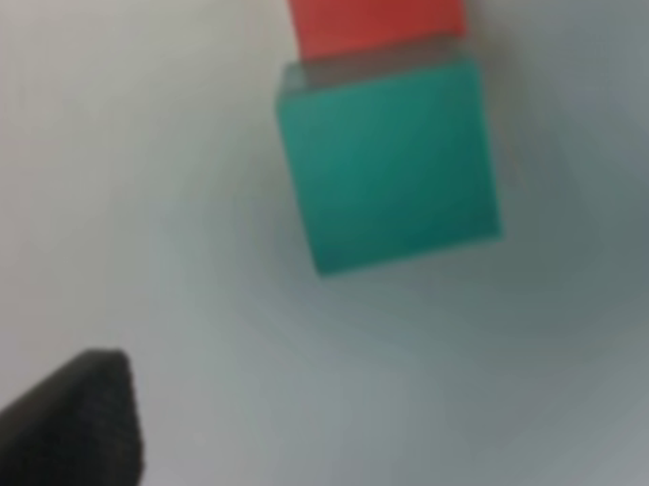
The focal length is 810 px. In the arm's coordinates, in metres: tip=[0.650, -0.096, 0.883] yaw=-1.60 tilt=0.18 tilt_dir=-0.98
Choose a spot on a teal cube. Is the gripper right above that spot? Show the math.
Teal cube: pixel (384, 129)
Where the gripper would land: (388, 256)
Offset right in the image ~ -0.001 m
Offset up in the image ~ 0.027 m
Image right, in the arm's axes = (cos(yaw), sin(yaw)) = (cos(-1.60), sin(-1.60)) = (-0.029, -1.000)
Image up, in the arm's axes = (-sin(yaw), cos(yaw)) = (1.000, -0.029)
Move = offset right * image right + offset up * image up = -0.001 * (-0.029, -1.000) + 0.027 * (1.000, -0.029) = (0.027, 0.000) m
Target = tip + move = (0.650, -0.096) + (0.027, 0.000) = (0.677, -0.096) m
Length of the move = sqrt(0.027**2 + 0.000**2) = 0.027 m
Lined up (within 0.02 m)? 0.027 >= 0.02, so no
